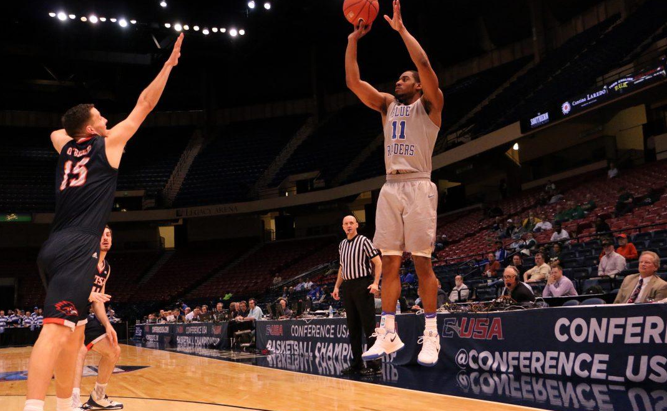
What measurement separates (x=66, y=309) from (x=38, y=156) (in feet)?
107

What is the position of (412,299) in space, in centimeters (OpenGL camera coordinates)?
(171, -204, -1281)

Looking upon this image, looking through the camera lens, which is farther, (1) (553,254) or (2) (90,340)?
(1) (553,254)

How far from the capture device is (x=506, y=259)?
1317 centimetres

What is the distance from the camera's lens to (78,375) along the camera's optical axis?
17.5ft

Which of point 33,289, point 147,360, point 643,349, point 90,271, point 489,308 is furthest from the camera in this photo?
point 33,289

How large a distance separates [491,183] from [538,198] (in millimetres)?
6795

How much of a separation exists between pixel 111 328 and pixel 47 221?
26939 millimetres

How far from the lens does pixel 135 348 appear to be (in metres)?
16.7

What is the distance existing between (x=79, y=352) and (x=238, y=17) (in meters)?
20.3

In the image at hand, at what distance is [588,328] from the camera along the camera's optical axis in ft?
18.6

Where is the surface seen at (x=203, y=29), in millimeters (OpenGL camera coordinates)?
(-5402, 7322, -24150)

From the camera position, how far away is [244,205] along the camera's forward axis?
29703mm

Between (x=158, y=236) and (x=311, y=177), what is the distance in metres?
11.1

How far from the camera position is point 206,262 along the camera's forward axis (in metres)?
31.5

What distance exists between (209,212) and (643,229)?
21.8 m

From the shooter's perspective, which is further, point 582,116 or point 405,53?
point 405,53

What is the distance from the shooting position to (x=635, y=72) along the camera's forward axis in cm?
1612

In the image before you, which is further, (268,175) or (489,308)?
(268,175)

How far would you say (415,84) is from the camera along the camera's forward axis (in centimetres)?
433

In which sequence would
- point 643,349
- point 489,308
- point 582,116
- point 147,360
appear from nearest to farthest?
point 643,349 < point 489,308 < point 147,360 < point 582,116

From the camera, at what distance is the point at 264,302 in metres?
23.3

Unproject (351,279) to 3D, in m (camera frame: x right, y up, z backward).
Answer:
(0.23, -0.97, -7.64)
